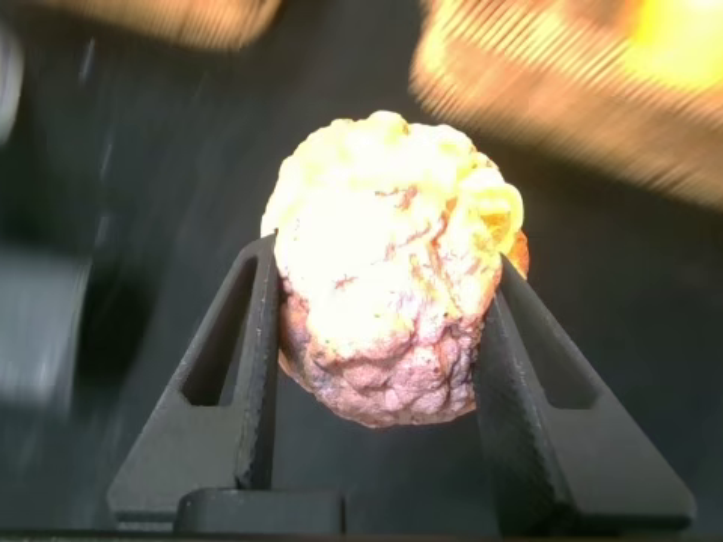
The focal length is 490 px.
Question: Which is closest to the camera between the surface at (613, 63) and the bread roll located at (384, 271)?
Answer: The bread roll located at (384, 271)

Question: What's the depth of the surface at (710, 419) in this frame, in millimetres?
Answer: 223 millimetres

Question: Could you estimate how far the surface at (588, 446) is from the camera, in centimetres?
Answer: 7.6 centimetres

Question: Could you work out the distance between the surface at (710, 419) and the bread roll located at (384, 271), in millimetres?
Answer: 206 millimetres

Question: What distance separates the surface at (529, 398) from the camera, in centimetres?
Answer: 8.4 centimetres

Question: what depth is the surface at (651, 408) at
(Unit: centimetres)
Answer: 22.4 centimetres

